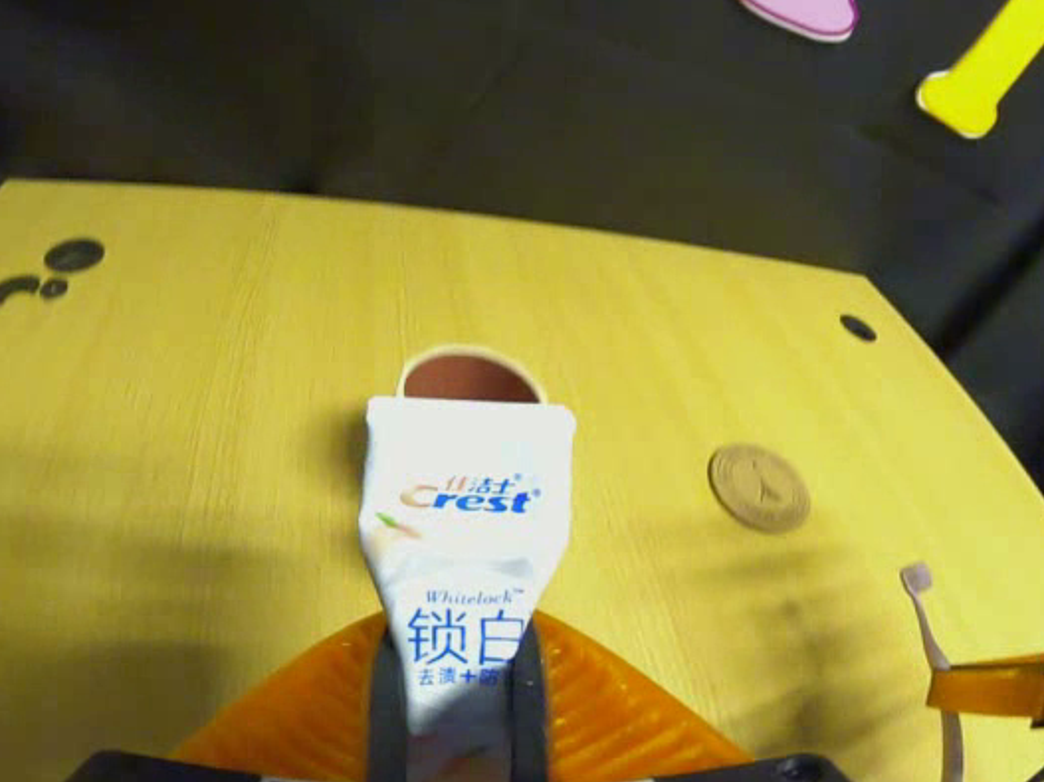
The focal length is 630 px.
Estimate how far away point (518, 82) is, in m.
0.478
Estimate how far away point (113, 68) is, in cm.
40.3
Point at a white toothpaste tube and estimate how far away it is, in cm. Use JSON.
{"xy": [464, 531], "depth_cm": 12.7}
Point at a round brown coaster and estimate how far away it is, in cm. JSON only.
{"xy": [759, 488], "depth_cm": 42.4}
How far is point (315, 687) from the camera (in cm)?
10.4
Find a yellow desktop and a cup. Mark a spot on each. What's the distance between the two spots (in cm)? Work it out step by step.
Yellow desktop: pixel (92, 511), depth ≈ 29.3 cm
Cup: pixel (470, 371), depth ≈ 33.1 cm
Offset across the image ≈ 22.4 cm
Depth offset = 33.1 - 29.3 = 3.8 cm
Distance = sqrt(offset across the image^2 + depth offset^2) = sqrt(22.4^2 + 3.8^2) = 22.7 cm
